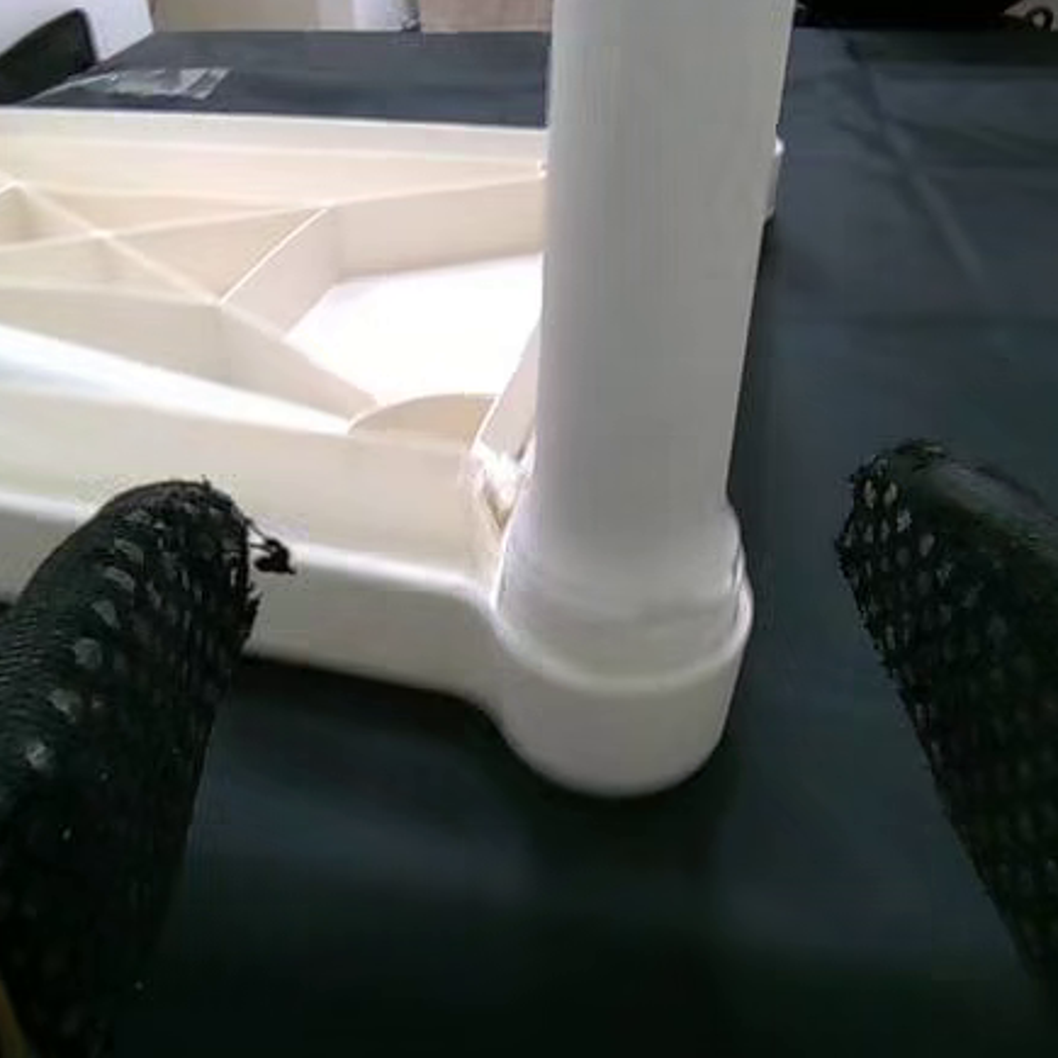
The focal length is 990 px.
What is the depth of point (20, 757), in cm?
6.0
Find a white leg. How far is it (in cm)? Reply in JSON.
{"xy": [623, 597], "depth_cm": 16.2}
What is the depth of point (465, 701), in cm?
19.4
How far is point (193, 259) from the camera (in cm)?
35.6
